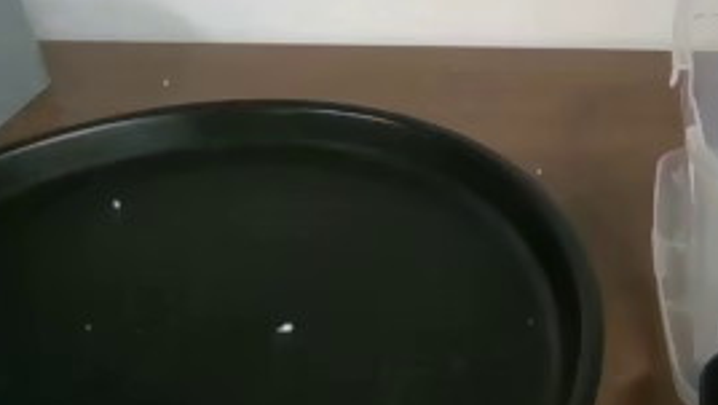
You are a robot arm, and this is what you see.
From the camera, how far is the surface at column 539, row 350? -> 34.6 centimeters.
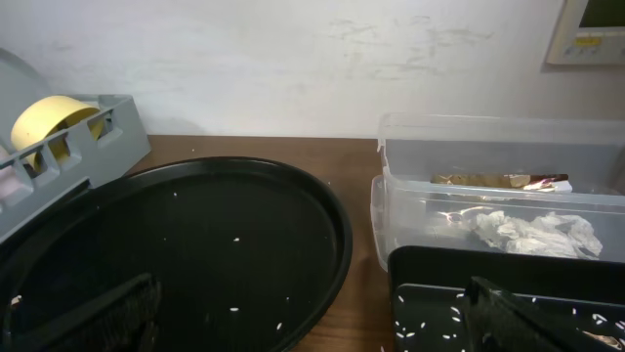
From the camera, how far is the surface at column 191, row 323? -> 27.4 centimeters.
